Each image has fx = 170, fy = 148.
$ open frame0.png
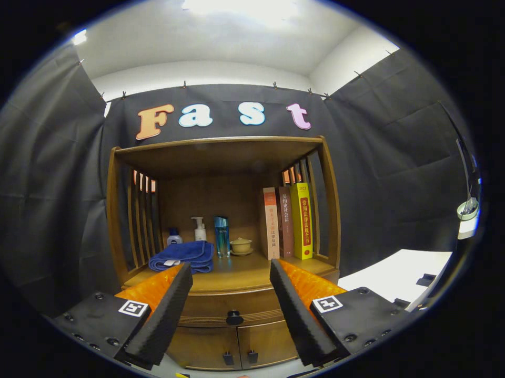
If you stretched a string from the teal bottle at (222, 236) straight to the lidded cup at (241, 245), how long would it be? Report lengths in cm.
9.1 centimeters.
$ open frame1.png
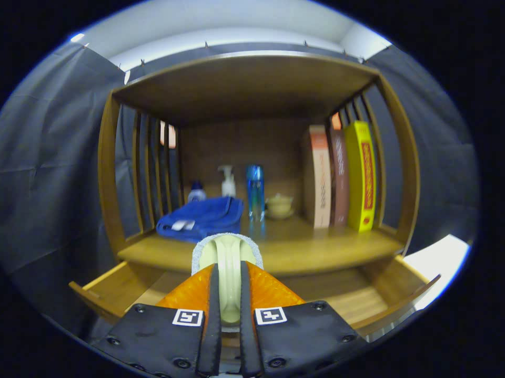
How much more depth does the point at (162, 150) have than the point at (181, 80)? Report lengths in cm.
19.5 centimeters.
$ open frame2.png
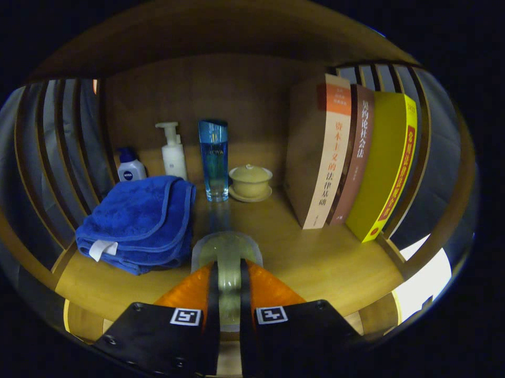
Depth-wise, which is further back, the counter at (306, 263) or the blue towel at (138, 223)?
The counter.
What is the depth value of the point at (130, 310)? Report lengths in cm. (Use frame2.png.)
4.6 centimeters.
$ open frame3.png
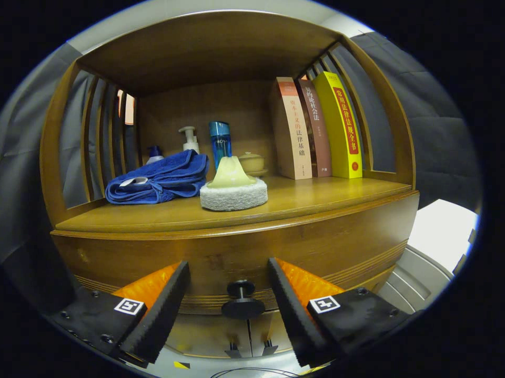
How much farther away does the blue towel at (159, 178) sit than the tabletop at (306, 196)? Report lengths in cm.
4.8 centimeters.
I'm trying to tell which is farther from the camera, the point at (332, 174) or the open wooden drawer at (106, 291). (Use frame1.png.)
The point at (332, 174).
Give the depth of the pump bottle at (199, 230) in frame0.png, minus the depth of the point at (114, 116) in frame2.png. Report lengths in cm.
38.2 centimeters.
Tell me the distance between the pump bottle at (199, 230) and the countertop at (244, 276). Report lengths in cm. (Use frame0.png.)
31.5 centimeters.
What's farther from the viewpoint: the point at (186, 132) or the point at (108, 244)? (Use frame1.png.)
The point at (108, 244).
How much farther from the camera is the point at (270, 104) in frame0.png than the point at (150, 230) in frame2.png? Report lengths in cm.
123.8 centimeters.
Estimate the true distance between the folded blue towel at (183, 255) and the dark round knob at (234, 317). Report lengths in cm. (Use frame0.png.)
26.0 centimeters.
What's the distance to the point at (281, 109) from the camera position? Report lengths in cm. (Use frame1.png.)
49.2 centimeters.
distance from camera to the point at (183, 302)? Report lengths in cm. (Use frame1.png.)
7.0 centimeters.
